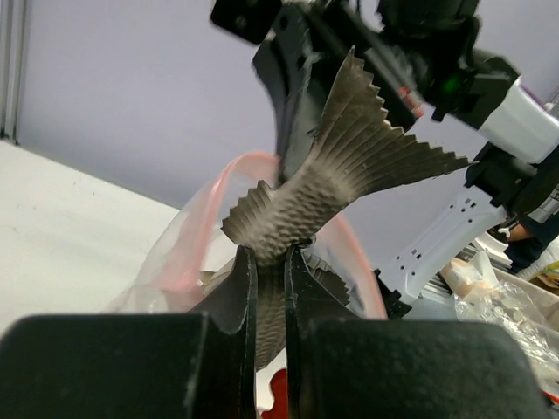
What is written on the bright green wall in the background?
The wall in the background is not bright green; it is a plain pale grey-lilac with no writing to be seen.
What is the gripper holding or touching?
The gripper's black fingers are pinching a grey-brown fish near its tail.
How far is the surface at [486, 89] from me, looking through this camera (inches)?
approximately 10.9 inches
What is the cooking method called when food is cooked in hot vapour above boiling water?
Steaming
What distance separates the surface at [6, 316] from the camera (inches)?
approximately 15.4 inches
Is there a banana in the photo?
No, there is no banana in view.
Give me the range from the camera to the grey fish @ [349, 167]. Answer in inches.
approximately 4.8 inches
